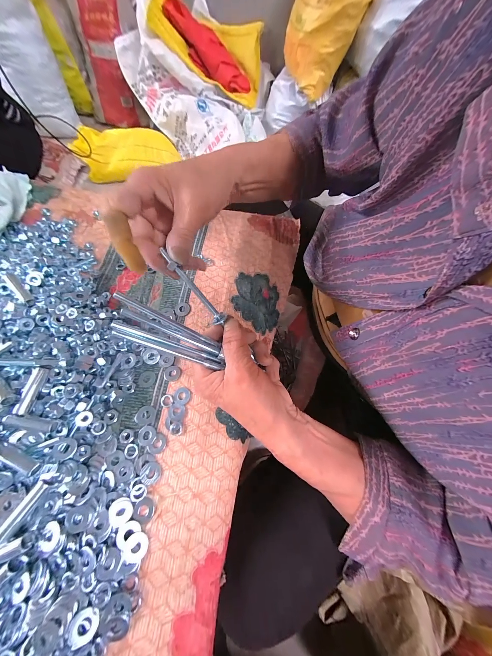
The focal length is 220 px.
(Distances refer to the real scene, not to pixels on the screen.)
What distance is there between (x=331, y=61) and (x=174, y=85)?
764mm

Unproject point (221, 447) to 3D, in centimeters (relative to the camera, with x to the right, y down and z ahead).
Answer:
(-2.5, 12.3, 22.6)

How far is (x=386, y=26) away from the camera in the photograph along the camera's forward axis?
0.92 meters

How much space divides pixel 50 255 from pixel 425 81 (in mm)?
422

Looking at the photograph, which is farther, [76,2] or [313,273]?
[76,2]

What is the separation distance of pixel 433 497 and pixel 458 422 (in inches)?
3.26

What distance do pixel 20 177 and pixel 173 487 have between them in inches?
19.80

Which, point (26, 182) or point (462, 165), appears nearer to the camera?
point (462, 165)

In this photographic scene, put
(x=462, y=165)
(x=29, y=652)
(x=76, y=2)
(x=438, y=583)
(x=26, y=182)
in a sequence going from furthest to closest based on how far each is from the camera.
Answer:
(x=76, y=2)
(x=26, y=182)
(x=438, y=583)
(x=29, y=652)
(x=462, y=165)

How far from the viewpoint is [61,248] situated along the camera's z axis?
31.7 cm

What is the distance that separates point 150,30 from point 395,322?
5.115ft

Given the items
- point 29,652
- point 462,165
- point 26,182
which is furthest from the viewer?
point 26,182

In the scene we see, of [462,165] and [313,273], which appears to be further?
[313,273]

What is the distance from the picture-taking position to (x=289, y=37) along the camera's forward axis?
1025 millimetres

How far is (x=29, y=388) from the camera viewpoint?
212 mm

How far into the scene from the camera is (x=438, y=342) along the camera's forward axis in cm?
18.5

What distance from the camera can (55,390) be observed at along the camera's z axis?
21.9 cm

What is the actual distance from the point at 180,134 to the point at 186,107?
0.12 meters

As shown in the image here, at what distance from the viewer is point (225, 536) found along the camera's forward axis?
21.0 centimetres

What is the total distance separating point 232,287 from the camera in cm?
30.5

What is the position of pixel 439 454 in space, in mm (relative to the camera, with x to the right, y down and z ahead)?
(181, 119, 207)

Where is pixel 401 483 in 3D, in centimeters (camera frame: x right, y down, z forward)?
(14.4, 14.4, 20.5)

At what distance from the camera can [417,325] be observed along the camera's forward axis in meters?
0.19
